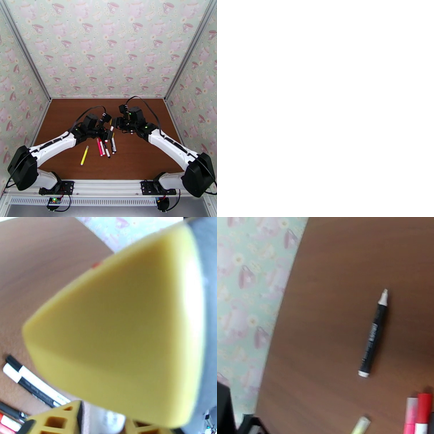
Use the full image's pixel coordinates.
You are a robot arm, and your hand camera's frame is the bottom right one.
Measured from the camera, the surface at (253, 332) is 70.5 cm away.
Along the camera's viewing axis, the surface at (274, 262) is 71.3 cm out.
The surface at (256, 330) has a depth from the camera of 70.9 cm.
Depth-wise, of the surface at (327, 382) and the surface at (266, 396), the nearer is the surface at (327, 382).
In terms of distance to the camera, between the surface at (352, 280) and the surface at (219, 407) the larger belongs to the surface at (352, 280).
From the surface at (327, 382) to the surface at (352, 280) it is 19.6 cm.
